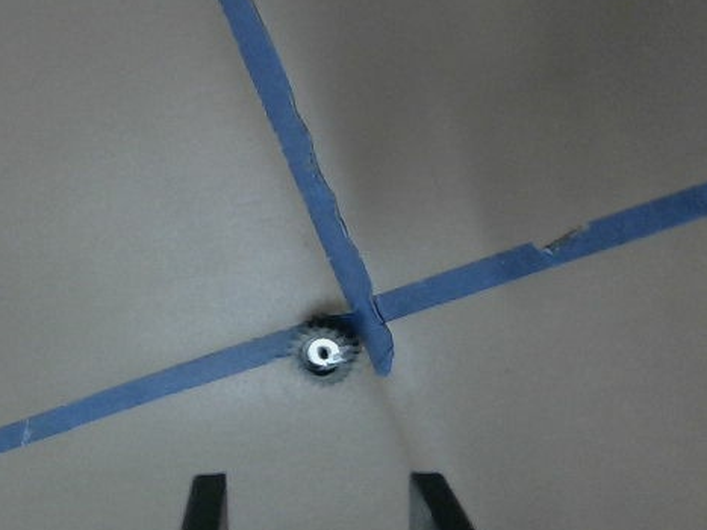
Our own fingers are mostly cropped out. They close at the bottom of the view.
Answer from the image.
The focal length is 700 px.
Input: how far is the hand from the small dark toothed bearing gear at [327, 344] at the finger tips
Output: 81 mm.
